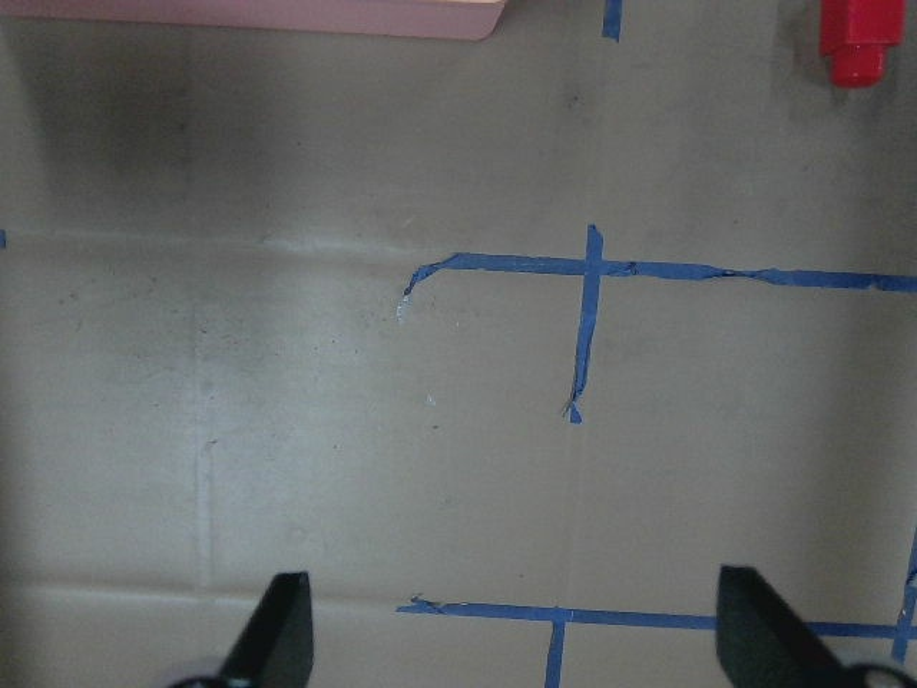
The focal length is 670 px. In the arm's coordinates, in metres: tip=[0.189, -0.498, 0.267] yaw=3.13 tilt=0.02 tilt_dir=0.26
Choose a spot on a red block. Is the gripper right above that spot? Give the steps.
Red block: at (858, 35)
Spot straight below the gripper: (488, 383)
Gap right in the image ≈ 0.207 m
Gap up in the image ≈ 0.197 m
Image right, in the arm's axes = (cos(yaw), sin(yaw)) = (cos(3.13), sin(3.13)) = (-1.000, 0.012)
Image up, in the arm's axes = (-sin(yaw), cos(yaw)) = (-0.012, -1.000)
Move = gap right · image right + gap up · image up = 0.207 · (-1.000, 0.012) + 0.197 · (-0.012, -1.000) = (-0.209, -0.195) m
Target = tip + move = (0.189, -0.498) + (-0.209, -0.195) = (-0.020, -0.693) m
Distance to move = √((-0.209)² + (-0.195)²) = 0.286 m
Lined up (within 0.02 m)? 0.286 ≥ 0.02, so no
